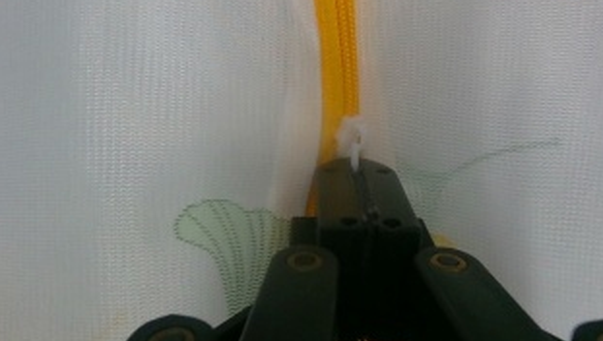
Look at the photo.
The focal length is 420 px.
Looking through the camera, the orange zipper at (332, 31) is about 10.9 cm away.
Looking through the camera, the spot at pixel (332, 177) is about 10.0 cm away.
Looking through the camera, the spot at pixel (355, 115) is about 11.9 cm away.
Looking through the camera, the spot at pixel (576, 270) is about 13.7 cm away.
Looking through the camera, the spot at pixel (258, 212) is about 11.5 cm away.
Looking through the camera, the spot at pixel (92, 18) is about 12.0 cm away.
